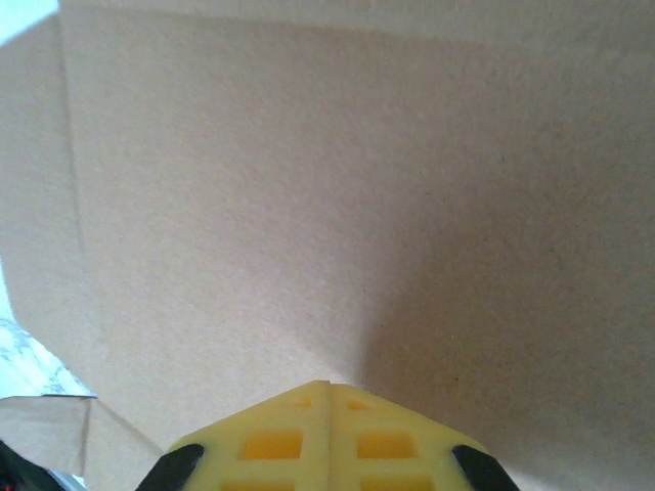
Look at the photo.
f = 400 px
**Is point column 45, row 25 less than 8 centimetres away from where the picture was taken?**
no

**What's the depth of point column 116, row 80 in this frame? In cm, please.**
12.4 centimetres

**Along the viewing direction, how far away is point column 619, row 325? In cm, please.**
7.2 centimetres

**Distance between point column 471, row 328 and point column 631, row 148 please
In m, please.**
0.045 metres

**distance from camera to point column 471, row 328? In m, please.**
0.088 metres

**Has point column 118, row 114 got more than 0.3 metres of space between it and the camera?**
no

